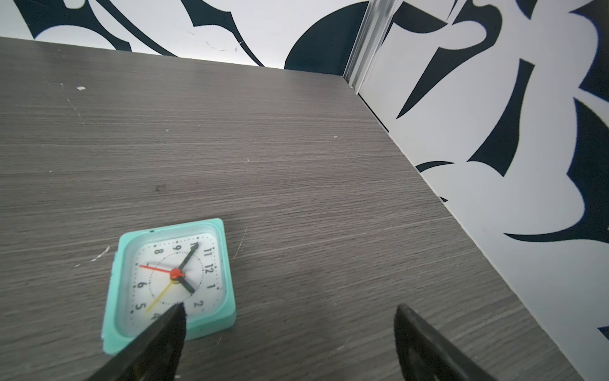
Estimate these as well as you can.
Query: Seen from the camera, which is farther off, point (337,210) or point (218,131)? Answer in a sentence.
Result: It would be point (218,131).
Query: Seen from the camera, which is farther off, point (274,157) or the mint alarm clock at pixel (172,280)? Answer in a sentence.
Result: It would be point (274,157).
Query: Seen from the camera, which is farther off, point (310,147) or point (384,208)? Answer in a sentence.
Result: It would be point (310,147).
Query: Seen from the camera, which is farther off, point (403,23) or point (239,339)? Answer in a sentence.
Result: It would be point (403,23).
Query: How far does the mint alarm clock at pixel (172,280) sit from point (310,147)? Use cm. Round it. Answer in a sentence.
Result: It comes to 20 centimeters.
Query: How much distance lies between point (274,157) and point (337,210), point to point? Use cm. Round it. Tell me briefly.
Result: Around 9 centimeters, point to point.
